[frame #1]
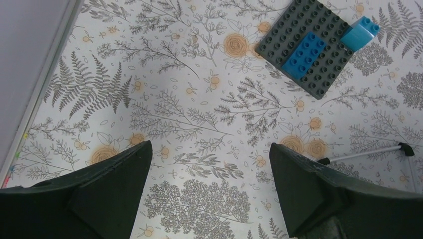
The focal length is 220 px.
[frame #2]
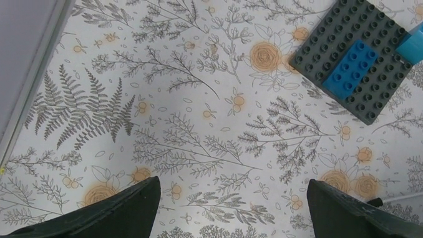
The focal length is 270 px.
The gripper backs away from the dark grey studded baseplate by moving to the left.
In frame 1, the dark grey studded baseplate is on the right.
